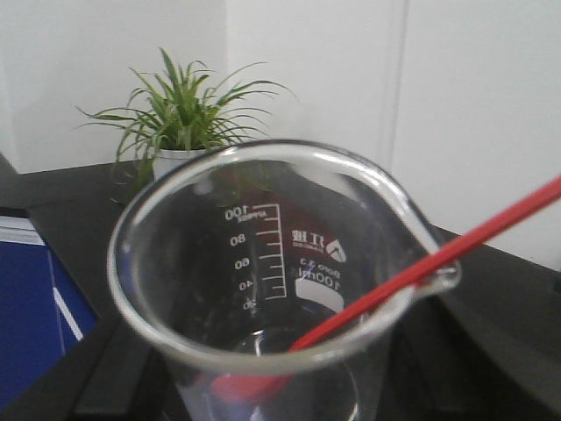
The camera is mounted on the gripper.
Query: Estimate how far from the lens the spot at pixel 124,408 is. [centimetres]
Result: 7.6
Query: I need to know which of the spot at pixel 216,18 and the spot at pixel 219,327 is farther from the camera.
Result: spot at pixel 216,18
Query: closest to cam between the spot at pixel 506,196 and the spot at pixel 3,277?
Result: spot at pixel 506,196
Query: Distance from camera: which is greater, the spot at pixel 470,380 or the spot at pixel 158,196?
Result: spot at pixel 158,196
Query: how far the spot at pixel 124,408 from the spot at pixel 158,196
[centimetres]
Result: 5.3
